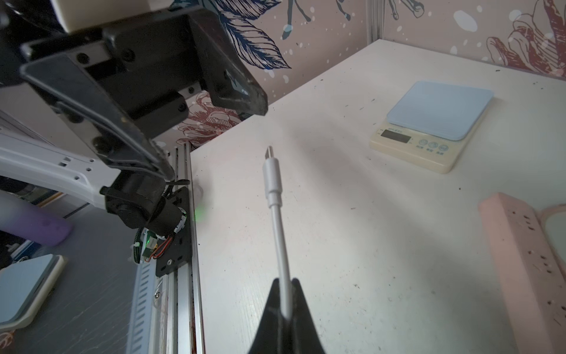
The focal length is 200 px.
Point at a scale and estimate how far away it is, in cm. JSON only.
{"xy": [425, 133], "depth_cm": 34.3}
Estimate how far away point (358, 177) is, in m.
0.362
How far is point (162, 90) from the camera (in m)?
0.156
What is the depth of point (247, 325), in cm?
27.9
